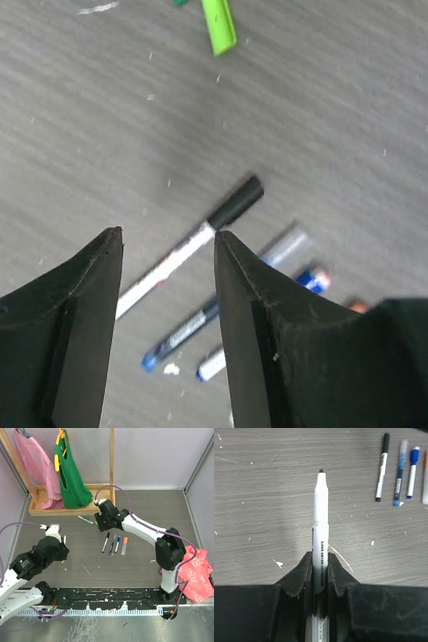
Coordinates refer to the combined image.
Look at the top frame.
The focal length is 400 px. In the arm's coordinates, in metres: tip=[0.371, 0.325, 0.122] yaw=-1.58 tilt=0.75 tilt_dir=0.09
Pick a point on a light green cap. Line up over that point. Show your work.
Light green cap: at (217, 15)
Spot straight below the gripper: (184, 195)
Offset right in the picture ≈ 0.019 m
Offset up in the picture ≈ 0.104 m
Picture right, in the arm's axes = (cos(yaw), sin(yaw)) = (cos(-1.58), sin(-1.58)) = (-0.009, -1.000)
Picture up, in the arm's axes = (-sin(yaw), cos(yaw)) = (1.000, -0.009)
Move = offset right × picture right + offset up × picture up = 0.019 × (-0.009, -1.000) + 0.104 × (1.000, -0.009) = (0.104, -0.020) m
New position = tip + move = (0.371, 0.325) + (0.104, -0.020) = (0.475, 0.305) m
Distance to move = √(0.104² + (-0.020)²) = 0.106 m
Lined up before moving (within 0.02 m)? 0.106 ≥ 0.02, so no
